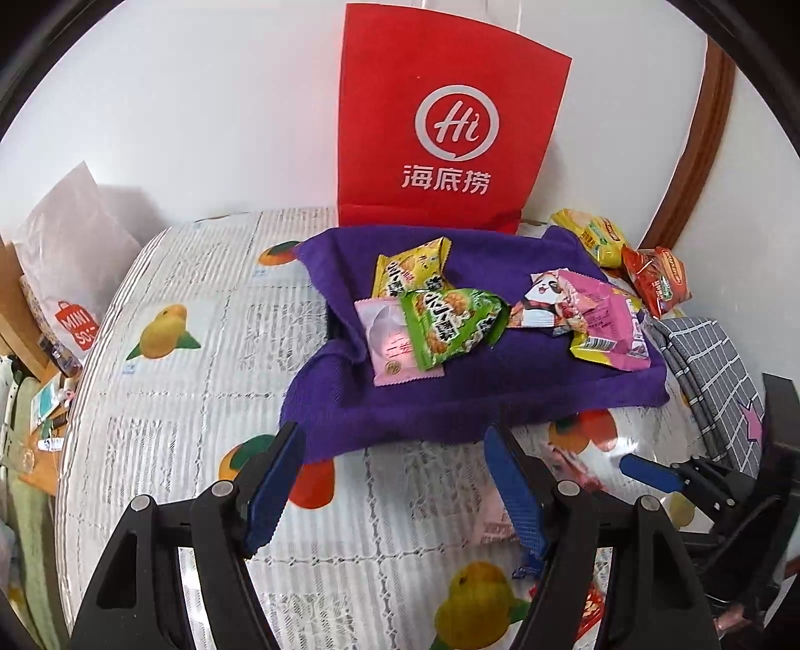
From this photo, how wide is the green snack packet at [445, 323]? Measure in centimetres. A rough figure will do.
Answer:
5 cm
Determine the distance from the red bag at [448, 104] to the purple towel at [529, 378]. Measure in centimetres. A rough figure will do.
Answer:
26 cm
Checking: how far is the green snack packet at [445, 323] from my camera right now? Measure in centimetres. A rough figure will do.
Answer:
22 cm
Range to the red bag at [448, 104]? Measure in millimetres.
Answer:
214 mm
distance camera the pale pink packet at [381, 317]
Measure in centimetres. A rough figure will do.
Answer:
24 cm
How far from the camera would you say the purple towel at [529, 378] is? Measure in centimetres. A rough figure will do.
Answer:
24 cm
